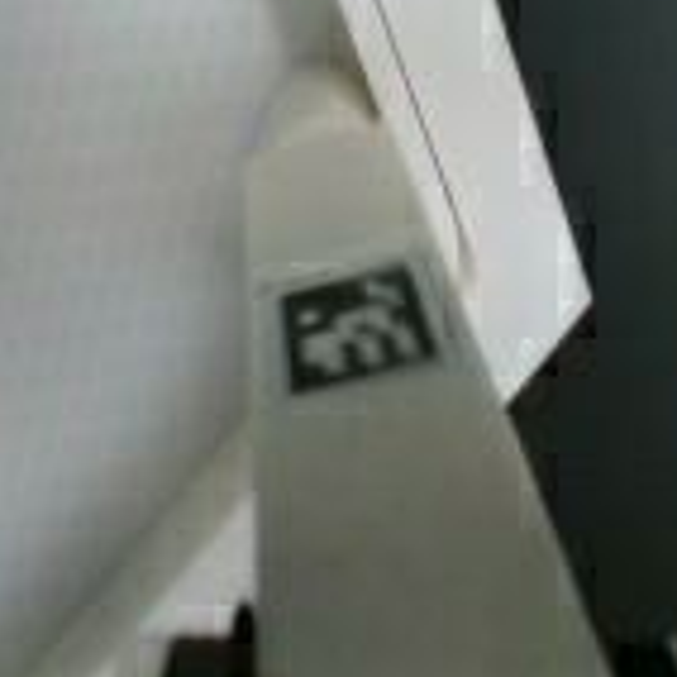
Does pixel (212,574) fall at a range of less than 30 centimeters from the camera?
yep

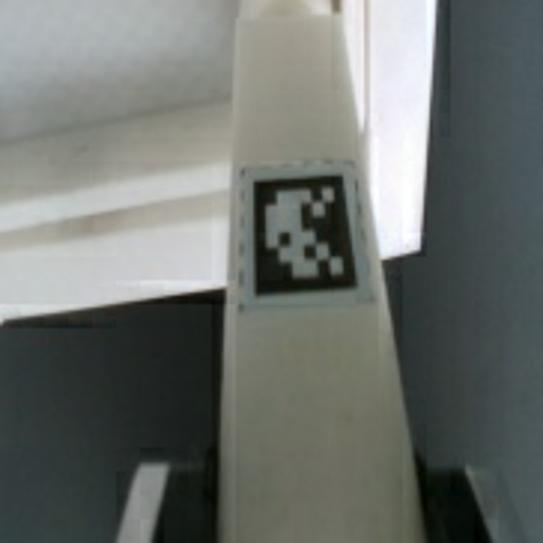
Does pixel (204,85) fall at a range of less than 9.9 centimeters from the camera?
nope

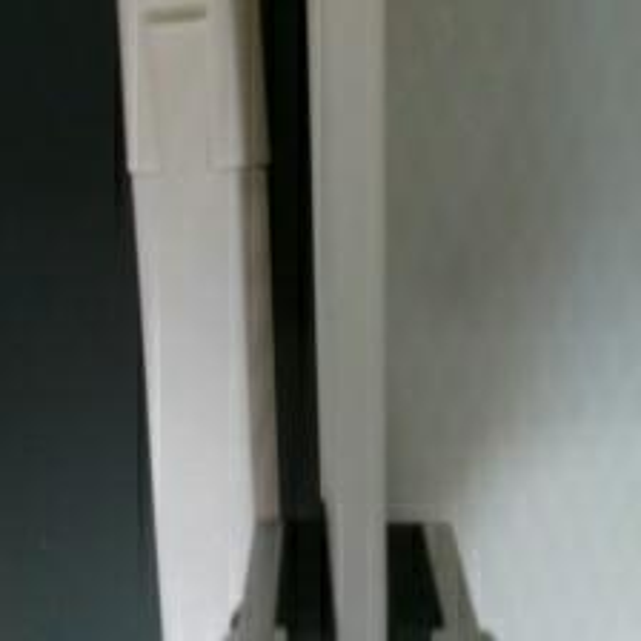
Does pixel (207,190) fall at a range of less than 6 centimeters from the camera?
nope

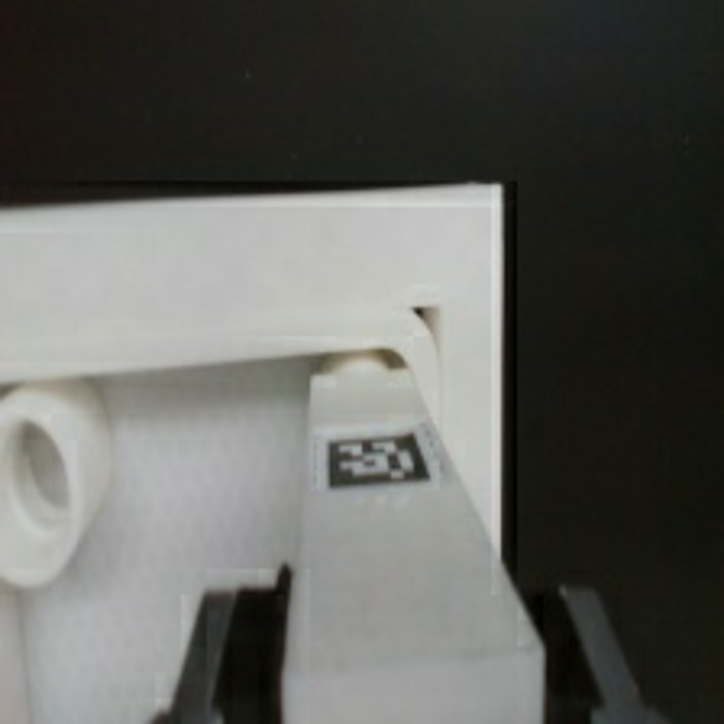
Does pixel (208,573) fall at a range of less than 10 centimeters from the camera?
nope

